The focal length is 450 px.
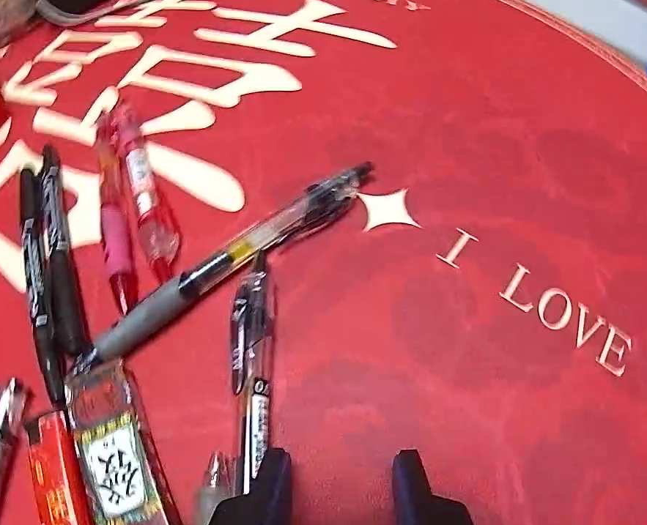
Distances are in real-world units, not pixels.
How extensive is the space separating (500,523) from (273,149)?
17.5cm

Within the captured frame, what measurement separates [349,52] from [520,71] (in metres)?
0.110

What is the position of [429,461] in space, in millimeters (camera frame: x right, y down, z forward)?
(31, 58, 121)

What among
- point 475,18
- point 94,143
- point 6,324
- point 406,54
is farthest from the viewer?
point 475,18

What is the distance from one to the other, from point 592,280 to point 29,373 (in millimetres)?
222

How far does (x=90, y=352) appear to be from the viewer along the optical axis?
0.135 m

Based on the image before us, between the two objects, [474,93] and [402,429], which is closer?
[402,429]

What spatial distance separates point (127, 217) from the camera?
0.179m

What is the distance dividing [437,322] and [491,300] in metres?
0.023

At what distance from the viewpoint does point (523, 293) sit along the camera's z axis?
0.511ft

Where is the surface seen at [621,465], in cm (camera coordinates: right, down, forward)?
(10.1, 6.3, 11.5)

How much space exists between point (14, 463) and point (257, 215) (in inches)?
5.20

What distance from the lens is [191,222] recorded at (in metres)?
0.178

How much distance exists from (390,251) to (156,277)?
88 millimetres

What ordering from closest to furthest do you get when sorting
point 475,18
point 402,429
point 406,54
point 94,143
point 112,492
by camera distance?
point 112,492
point 402,429
point 94,143
point 406,54
point 475,18

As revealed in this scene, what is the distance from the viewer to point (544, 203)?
184mm

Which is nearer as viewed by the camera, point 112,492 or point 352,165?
point 112,492

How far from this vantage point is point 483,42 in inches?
11.00

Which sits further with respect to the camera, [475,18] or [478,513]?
[475,18]

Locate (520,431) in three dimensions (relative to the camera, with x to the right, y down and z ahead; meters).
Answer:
(0.062, 0.051, 0.125)

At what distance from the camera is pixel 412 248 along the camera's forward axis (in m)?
0.167

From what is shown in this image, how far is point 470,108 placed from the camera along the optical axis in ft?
0.738

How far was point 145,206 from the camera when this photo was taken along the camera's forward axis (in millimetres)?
174
